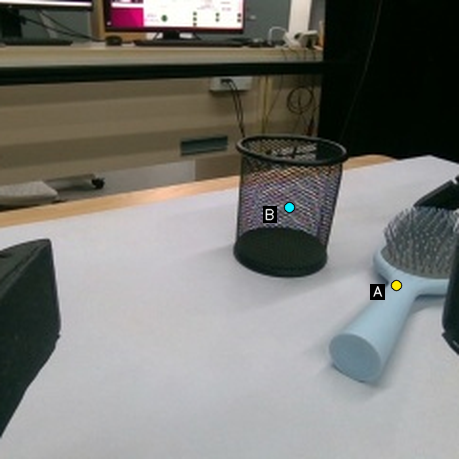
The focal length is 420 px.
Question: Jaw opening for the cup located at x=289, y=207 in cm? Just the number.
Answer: 7.8

